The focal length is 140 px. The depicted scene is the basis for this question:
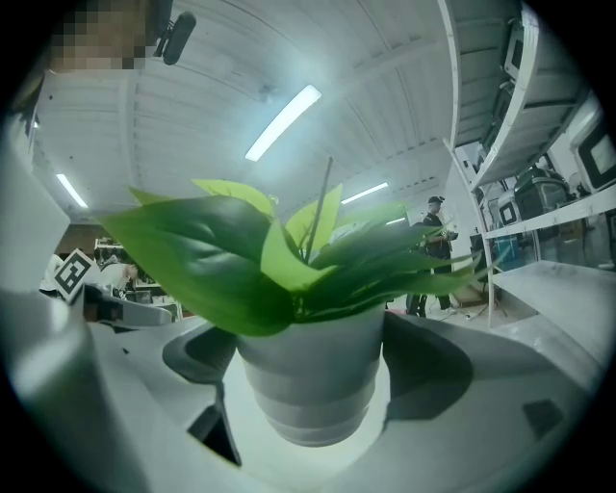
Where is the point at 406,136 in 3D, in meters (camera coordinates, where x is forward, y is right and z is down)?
(1.807, 1.659, -1.805)

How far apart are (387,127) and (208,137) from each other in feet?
8.381

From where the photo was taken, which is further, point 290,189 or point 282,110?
point 290,189

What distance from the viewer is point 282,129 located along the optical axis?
130.4 centimetres

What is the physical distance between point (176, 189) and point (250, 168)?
162.6cm

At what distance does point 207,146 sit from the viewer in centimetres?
160.0

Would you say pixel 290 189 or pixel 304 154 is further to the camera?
pixel 290 189

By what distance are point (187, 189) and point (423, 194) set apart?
18.687 ft

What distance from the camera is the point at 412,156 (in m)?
2.133

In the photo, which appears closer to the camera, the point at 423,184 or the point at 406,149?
the point at 406,149

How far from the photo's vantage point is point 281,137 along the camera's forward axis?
5.785ft

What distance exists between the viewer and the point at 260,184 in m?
2.811

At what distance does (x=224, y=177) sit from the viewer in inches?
92.64

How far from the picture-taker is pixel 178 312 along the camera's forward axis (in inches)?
91.63

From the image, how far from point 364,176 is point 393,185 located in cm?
110.5

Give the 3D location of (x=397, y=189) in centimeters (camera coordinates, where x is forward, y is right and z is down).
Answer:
(362.9, 256.9, -158.0)

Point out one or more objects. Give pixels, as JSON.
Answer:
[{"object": "white pot", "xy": [308, 385]}]

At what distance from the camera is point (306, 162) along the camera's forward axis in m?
2.367
